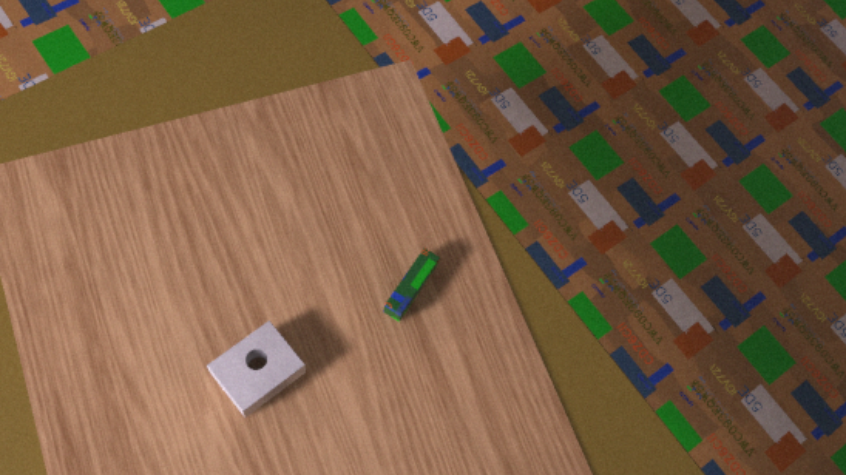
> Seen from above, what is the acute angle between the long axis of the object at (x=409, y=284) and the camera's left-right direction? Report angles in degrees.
58 deg.
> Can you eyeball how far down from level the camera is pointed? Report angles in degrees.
66 deg.
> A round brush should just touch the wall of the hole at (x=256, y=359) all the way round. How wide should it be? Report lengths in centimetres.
1.9 centimeters.
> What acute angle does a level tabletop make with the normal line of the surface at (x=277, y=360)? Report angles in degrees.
90 deg.
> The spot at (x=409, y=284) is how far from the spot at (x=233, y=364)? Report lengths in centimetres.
17.4 centimeters.
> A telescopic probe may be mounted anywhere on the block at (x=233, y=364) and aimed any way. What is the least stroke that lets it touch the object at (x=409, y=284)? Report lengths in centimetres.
9.2 centimeters.
